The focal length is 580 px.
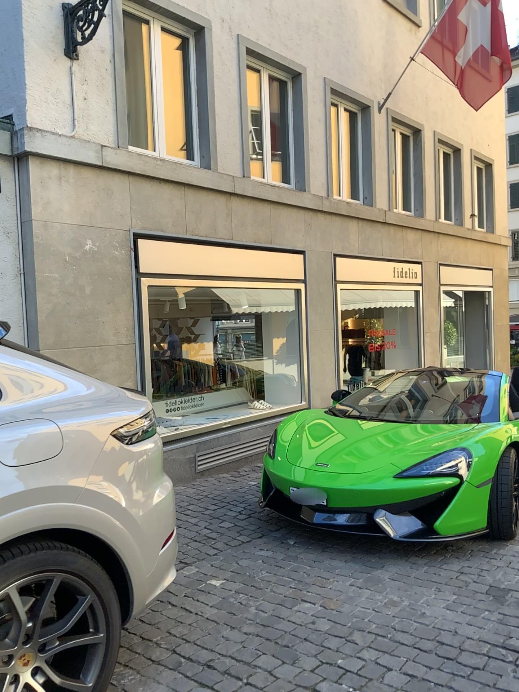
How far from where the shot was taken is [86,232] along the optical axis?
4.78m

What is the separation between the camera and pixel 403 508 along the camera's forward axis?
384 cm

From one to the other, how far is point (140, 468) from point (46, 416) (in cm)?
46

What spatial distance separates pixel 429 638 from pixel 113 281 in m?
3.60

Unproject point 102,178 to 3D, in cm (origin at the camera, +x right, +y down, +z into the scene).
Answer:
(-130, -134, 482)

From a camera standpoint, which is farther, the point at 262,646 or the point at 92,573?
the point at 262,646

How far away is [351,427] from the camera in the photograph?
456 cm

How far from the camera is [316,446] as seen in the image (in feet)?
14.0

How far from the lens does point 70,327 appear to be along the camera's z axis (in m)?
4.70

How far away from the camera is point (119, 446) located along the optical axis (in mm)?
2301

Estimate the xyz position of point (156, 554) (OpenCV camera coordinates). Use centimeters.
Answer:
(-43, 91, 244)

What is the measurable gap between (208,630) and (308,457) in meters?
1.60

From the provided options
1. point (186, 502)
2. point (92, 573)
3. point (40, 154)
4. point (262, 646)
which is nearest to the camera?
point (92, 573)

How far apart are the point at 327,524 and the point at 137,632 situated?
185 cm

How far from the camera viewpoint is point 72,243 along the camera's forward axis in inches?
185

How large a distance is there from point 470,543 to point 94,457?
2723 millimetres

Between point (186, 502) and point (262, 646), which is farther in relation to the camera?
point (186, 502)

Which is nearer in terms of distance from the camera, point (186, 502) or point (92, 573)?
point (92, 573)

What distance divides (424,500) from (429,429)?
0.65 meters

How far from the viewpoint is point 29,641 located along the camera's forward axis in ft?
6.32

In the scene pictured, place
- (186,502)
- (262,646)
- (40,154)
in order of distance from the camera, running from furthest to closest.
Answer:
1. (186,502)
2. (40,154)
3. (262,646)

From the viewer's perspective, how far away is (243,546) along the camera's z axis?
12.9 feet

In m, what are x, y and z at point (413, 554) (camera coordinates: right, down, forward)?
(1.00, 1.38, 3.70)
